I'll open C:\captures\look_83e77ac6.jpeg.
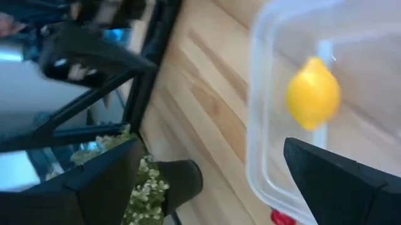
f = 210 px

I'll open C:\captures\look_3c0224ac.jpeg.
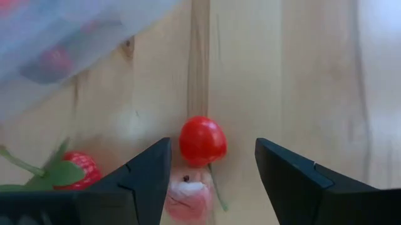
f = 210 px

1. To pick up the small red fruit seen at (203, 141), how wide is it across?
Approx. 2.5 cm
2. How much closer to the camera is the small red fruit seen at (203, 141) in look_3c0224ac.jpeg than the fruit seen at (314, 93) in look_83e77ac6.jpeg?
7.7 cm
